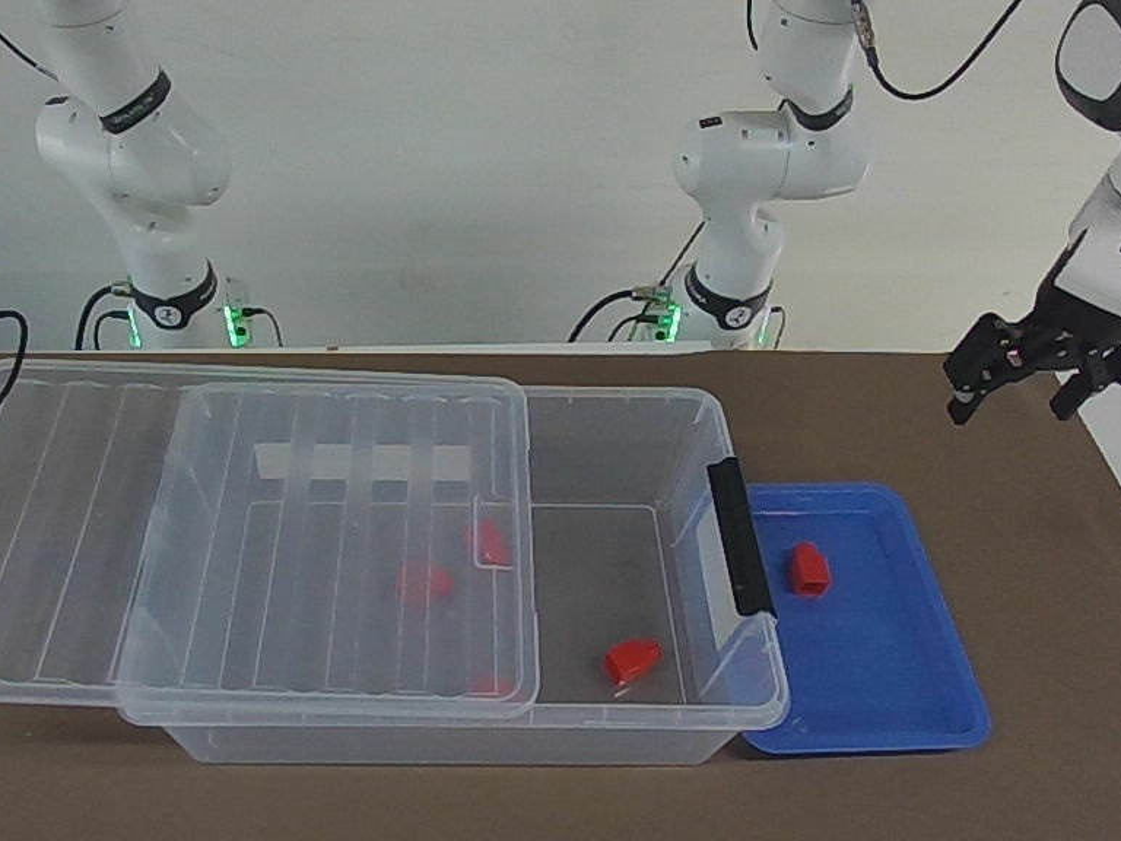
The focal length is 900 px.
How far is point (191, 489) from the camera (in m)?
0.889
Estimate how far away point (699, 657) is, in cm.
97.3
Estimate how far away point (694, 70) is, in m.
1.573
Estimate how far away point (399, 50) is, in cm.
152.8
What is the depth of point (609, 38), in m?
1.523
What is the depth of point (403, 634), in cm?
79.0
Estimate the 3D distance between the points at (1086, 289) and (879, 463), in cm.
59.6
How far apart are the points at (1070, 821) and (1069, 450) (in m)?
0.523
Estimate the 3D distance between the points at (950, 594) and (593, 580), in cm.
40.8
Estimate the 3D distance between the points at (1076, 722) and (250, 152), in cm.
155.3
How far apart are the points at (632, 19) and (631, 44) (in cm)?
4.4
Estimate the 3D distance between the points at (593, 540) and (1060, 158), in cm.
141.7
